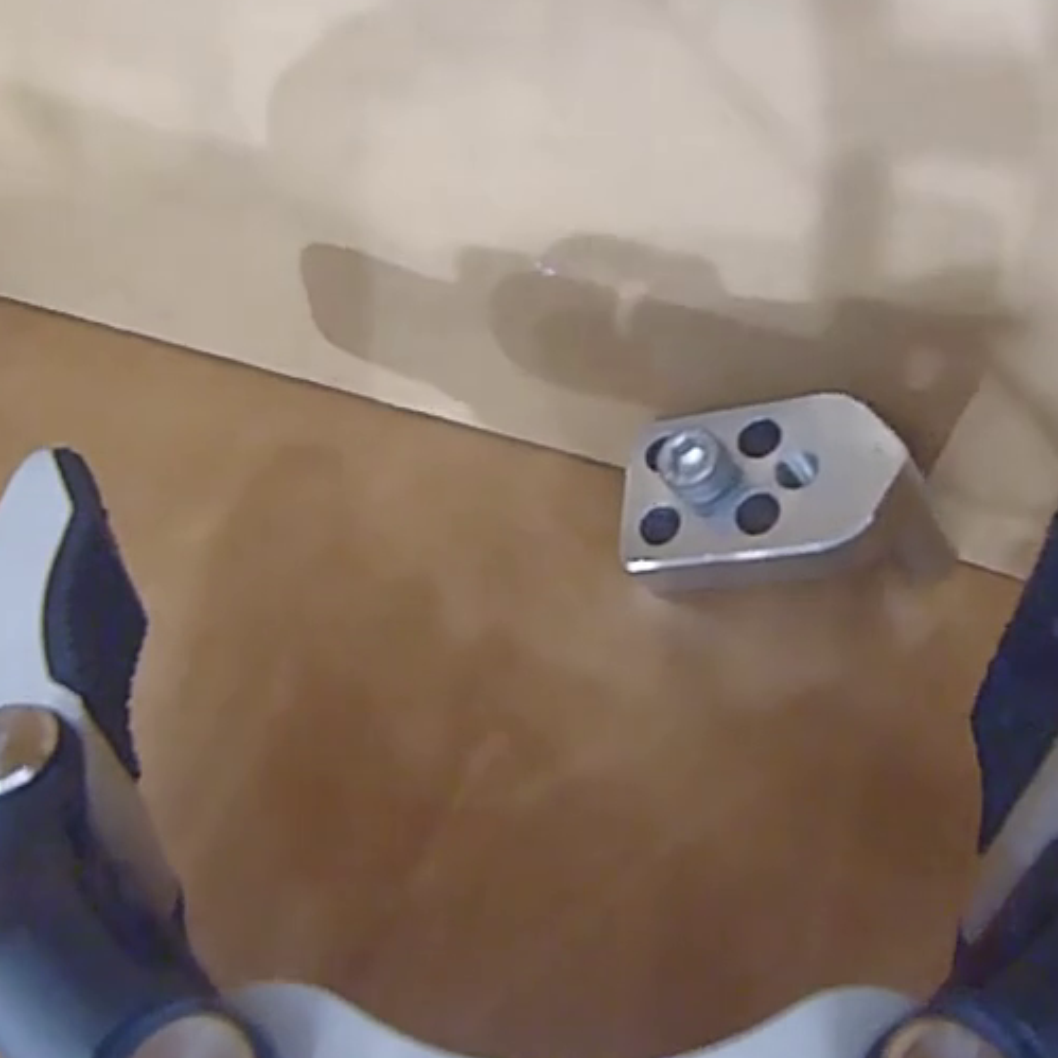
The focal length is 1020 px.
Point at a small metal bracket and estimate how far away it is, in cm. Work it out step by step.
Location: (760, 490)
Opposite edges: (625, 499), (923, 482)
Apparent span = √((923 − 625)² + (499 − 482)²) = 298 px
Physical span ≈ 4.3 cm
Depth = focal length × physical span ÷ apparent span = 1020 × 4.3 ÷ 298 = 14.7 cm
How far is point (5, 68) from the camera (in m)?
0.149
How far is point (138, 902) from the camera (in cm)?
7.3
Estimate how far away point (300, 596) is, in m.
0.150
